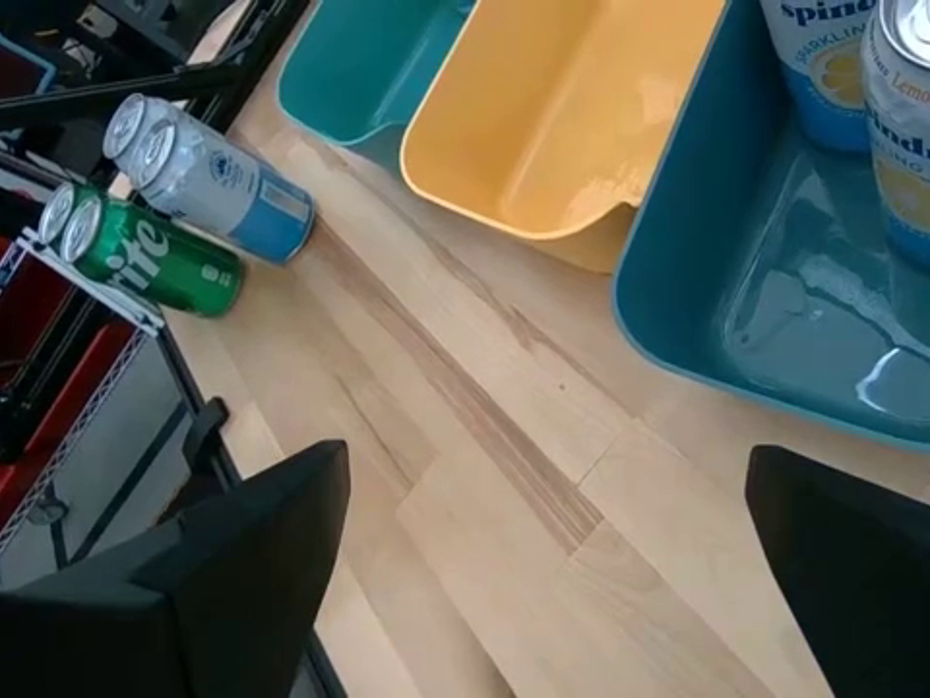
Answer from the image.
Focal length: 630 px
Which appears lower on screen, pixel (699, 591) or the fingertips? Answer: Pixel (699, 591)
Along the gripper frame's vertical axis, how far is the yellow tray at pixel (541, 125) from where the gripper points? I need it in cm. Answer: Up: 5.2 cm
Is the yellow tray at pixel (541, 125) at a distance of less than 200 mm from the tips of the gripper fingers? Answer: No
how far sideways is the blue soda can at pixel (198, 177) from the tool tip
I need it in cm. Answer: Left: 20.9 cm
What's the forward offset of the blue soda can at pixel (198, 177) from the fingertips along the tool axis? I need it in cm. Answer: ~34.2 cm
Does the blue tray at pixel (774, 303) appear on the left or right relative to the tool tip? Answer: Right
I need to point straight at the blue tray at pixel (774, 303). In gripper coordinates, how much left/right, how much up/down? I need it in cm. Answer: Right: 11.7 cm and down: 2.2 cm
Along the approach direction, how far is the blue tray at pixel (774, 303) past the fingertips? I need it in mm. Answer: ~175 mm
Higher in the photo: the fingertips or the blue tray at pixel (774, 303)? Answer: The blue tray at pixel (774, 303)
